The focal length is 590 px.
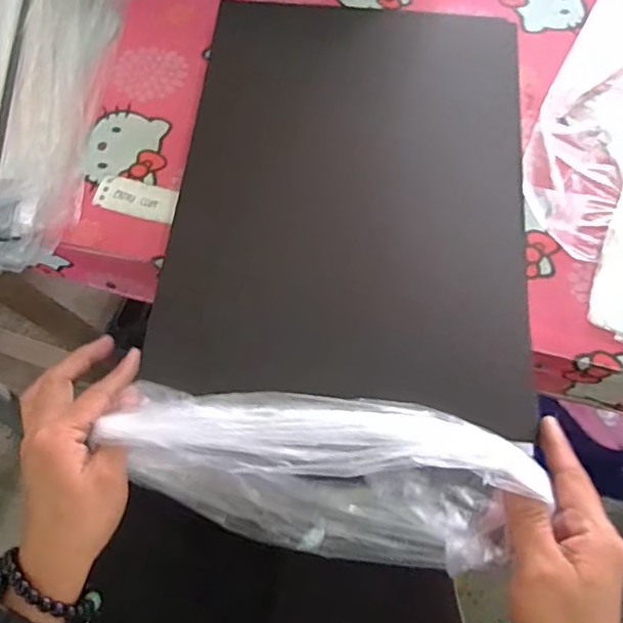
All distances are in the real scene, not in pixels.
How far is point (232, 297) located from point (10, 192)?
18.3 cm

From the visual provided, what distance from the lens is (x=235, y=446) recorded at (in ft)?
1.04

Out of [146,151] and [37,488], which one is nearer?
[37,488]

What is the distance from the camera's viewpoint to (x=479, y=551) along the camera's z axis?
0.32m

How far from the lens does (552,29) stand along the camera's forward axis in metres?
0.56

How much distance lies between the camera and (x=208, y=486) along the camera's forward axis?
36.7 cm

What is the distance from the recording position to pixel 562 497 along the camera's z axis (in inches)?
12.99

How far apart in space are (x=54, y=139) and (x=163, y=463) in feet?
0.88

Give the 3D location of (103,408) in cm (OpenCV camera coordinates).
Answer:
(-12.3, 5.7, 33.8)

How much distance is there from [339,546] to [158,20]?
0.49m

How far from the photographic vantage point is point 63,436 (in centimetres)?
31.9

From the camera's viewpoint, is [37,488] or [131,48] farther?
[131,48]

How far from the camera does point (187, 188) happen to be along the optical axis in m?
0.44

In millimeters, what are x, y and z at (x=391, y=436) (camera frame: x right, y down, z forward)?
(42, 66, 314)

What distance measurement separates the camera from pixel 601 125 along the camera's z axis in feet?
1.70

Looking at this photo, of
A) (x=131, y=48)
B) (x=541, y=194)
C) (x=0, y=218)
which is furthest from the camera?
(x=131, y=48)

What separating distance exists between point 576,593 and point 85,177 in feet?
1.43

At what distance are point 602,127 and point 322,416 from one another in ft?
1.22

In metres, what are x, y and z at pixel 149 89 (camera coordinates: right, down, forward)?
(-0.145, -0.198, 0.521)

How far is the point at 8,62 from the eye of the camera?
462 mm

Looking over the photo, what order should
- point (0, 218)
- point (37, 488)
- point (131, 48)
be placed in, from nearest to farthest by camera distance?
point (37, 488) < point (0, 218) < point (131, 48)

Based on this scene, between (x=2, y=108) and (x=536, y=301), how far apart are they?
43.3 cm
